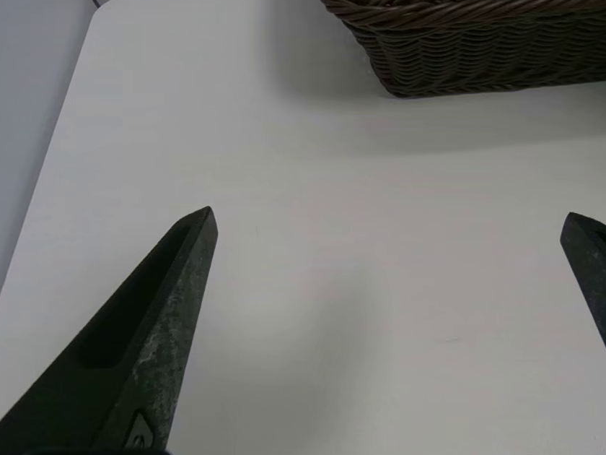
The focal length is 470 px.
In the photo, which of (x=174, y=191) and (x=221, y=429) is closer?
(x=221, y=429)

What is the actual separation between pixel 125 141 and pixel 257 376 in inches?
8.20

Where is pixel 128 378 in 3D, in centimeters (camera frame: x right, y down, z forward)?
(-2.6, 2.3, 7.3)

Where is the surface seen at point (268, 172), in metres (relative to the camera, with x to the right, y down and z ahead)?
(-0.023, -0.037, 0.324)

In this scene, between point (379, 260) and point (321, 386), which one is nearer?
point (321, 386)

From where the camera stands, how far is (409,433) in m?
0.230

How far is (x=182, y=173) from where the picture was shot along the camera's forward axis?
13.30 inches

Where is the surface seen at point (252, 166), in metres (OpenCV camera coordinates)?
(-0.034, -0.042, 0.329)

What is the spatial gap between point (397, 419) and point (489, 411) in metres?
0.047

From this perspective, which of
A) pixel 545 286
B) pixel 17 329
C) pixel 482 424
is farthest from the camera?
pixel 17 329

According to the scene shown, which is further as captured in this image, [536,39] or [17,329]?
[17,329]

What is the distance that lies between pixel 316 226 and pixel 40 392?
0.760ft

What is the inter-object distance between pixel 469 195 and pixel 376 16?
0.400ft

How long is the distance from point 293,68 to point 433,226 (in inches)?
6.84

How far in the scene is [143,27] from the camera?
1.392 ft

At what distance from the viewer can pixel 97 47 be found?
421 millimetres

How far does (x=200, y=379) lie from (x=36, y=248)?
0.154 meters

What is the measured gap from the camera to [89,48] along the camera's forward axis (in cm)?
42.2

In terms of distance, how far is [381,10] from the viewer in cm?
23.1

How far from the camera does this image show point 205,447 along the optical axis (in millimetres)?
247

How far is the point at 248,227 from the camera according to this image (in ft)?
1.003

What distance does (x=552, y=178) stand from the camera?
11.04 inches

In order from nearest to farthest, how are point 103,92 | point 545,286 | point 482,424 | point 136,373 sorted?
point 136,373, point 482,424, point 545,286, point 103,92
